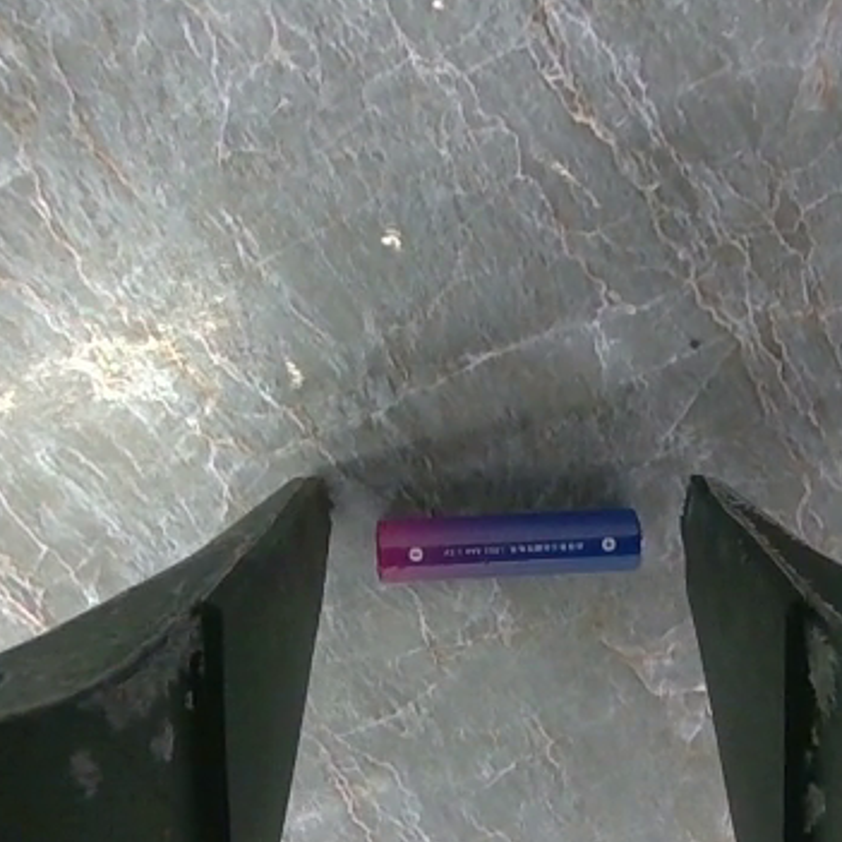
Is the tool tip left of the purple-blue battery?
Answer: yes
